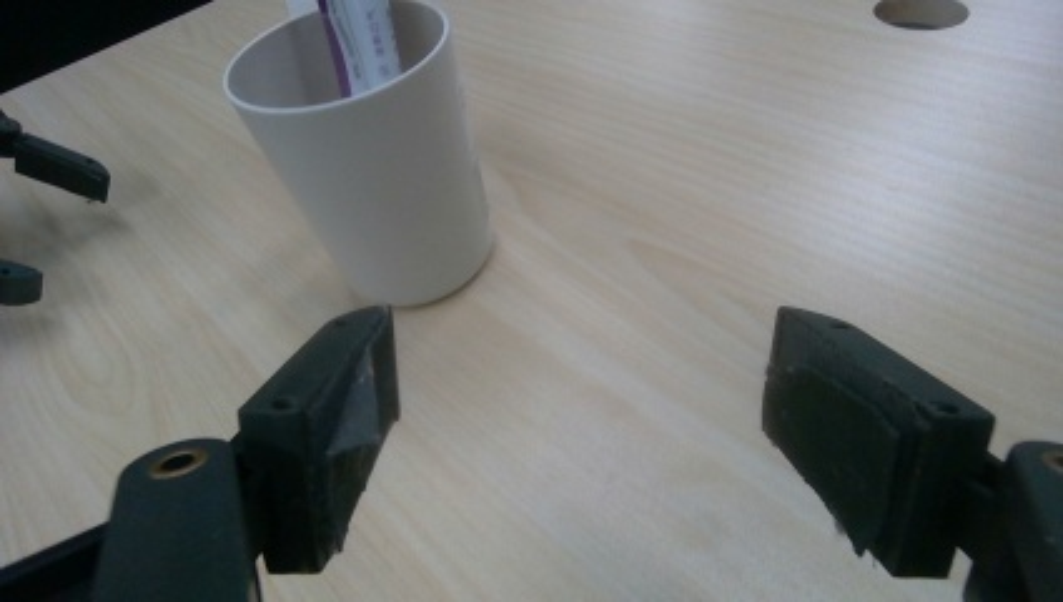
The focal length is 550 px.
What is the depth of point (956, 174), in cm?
23.7
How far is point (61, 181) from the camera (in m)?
0.290
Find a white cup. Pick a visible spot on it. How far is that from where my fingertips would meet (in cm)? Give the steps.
Where the fingertips would meet: at (573, 332), depth ≈ 11.2 cm
White cup: at (369, 156), depth ≈ 17.3 cm
Forward = object depth - fingertip depth = 17.3 - 11.2 = 6.1 cm
Right of the fingertips ≈ -6.0 cm
Down from the fingertips ≈ -5.2 cm
Distance = sqrt(forward^2 + right^2 + down^2) = sqrt(6.1^2 + (-6.0)^2 + (-5.2)^2) = 10.0 cm
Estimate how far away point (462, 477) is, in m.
0.181
